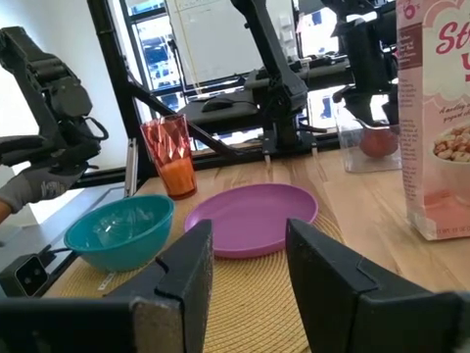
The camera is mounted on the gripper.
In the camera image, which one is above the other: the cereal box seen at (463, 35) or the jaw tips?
the cereal box seen at (463, 35)

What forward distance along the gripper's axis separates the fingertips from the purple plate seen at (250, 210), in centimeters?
37.0 centimeters

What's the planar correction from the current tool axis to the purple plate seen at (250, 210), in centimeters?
right 3.6 centimeters, then down 17.4 centimeters

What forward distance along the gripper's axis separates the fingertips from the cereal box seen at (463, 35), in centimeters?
21.4 centimeters

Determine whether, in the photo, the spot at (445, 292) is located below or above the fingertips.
below

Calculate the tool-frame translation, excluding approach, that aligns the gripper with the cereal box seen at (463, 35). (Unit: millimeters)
right 206 millimeters, then up 76 millimeters

